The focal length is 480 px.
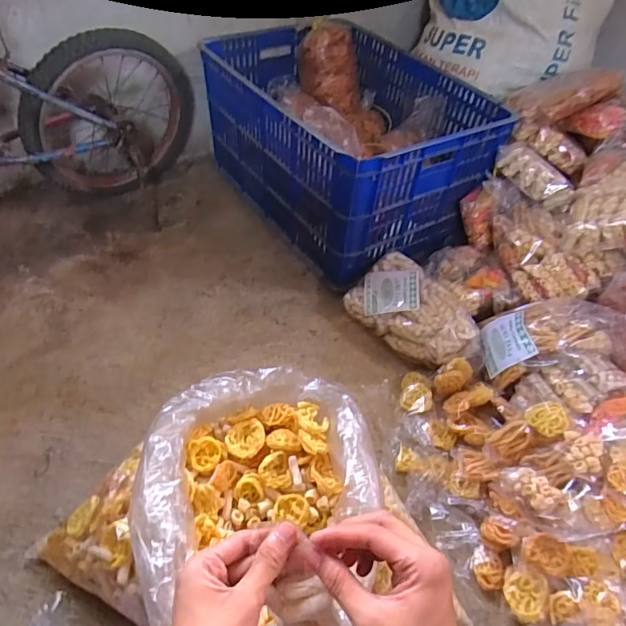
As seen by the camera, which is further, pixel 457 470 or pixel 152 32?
pixel 152 32

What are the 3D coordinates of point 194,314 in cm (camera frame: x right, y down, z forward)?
(-22.7, 0.4, 92.6)

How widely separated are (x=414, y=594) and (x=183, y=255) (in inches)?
33.76

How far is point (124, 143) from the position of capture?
3.289 ft

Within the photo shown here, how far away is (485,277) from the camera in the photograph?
0.916 meters

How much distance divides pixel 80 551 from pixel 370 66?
1.152 m

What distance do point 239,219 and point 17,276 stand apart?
18.69 inches

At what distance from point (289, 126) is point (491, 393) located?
58.5cm

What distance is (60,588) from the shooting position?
2.004ft

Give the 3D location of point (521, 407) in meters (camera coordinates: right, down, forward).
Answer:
(0.338, 0.154, 0.786)

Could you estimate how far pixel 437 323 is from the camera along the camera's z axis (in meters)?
0.854

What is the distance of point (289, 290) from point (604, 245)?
57.3cm

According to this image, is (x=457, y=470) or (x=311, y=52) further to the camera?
(x=311, y=52)

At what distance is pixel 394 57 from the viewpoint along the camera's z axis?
3.719ft

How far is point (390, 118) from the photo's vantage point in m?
1.195

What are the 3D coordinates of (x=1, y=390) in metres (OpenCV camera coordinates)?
(-0.507, 0.127, 0.788)

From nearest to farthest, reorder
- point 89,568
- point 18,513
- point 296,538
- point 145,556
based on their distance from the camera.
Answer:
1. point 296,538
2. point 145,556
3. point 89,568
4. point 18,513

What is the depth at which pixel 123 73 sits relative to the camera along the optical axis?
0.984m

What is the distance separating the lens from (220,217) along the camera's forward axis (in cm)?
114.7

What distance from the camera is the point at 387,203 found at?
88.1cm

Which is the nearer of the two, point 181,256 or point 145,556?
point 145,556

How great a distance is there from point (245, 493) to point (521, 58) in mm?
1050

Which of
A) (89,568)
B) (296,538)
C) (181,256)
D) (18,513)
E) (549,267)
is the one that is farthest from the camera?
(181,256)
